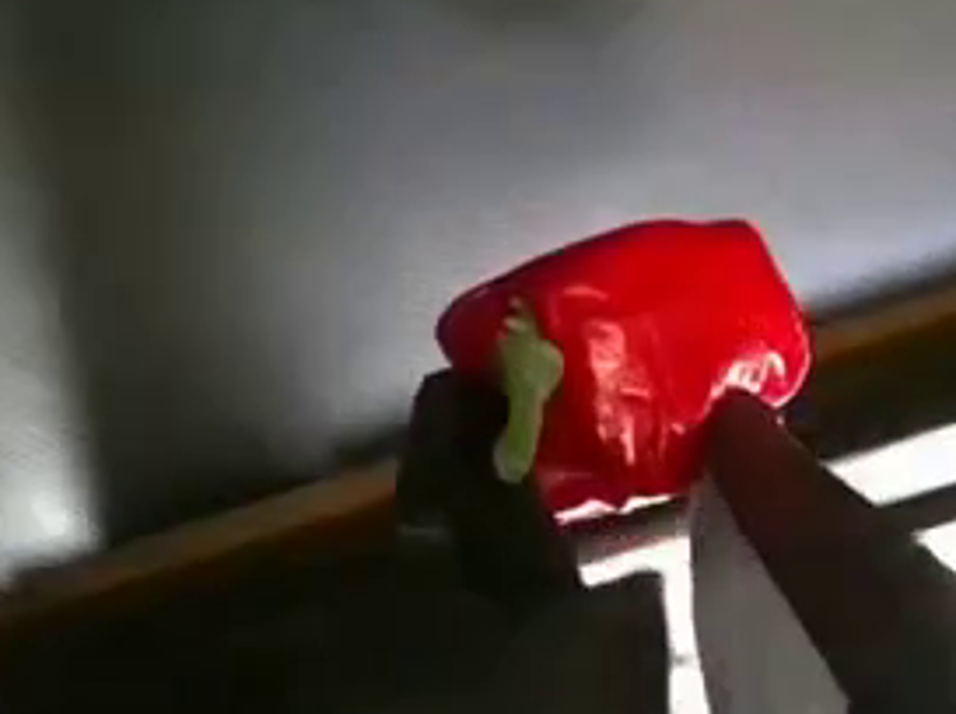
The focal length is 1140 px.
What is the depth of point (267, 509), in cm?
16.5
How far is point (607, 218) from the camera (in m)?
0.13
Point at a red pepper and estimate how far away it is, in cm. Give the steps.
Position in the image: (639, 323)
Edges: (579, 242), (691, 479)
Apparent span = √((691 - 579)² + (479 - 242)²) = 262 px
Real span ≈ 2.2 cm
Depth = focal length × real span / apparent span = 1140 × 2.2 / 262 = 9.6 cm
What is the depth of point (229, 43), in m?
0.10
